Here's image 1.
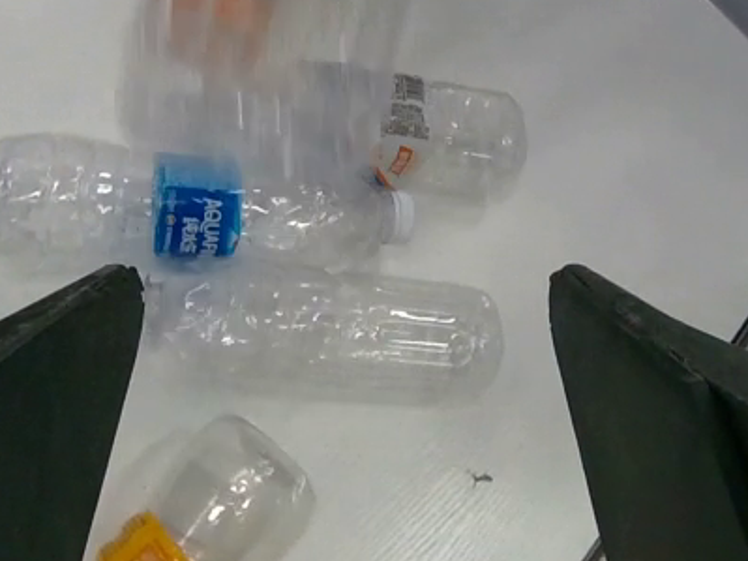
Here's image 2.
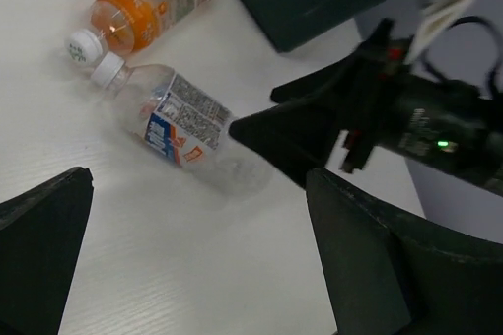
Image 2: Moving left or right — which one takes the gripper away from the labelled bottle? right
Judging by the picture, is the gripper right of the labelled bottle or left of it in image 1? right
